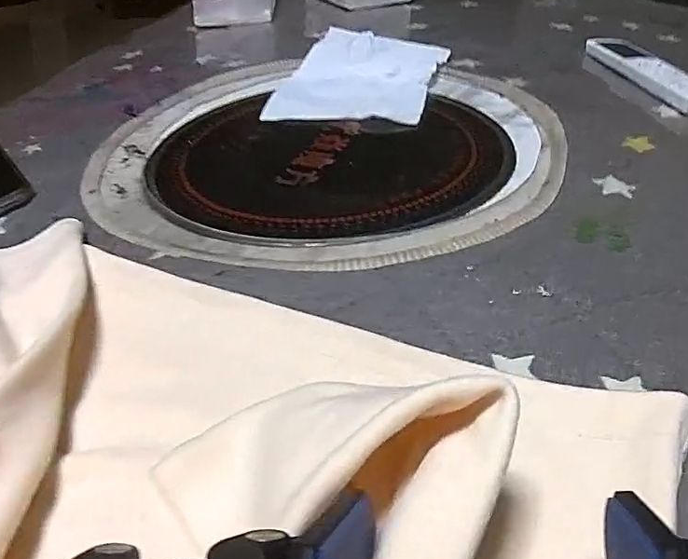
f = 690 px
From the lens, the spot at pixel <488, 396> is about 16.5 cm away.
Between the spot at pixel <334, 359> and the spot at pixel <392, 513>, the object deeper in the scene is the spot at pixel <334, 359>.
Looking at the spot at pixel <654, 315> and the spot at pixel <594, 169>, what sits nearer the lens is the spot at pixel <654, 315>.
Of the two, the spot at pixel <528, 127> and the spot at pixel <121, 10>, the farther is the spot at pixel <121, 10>.
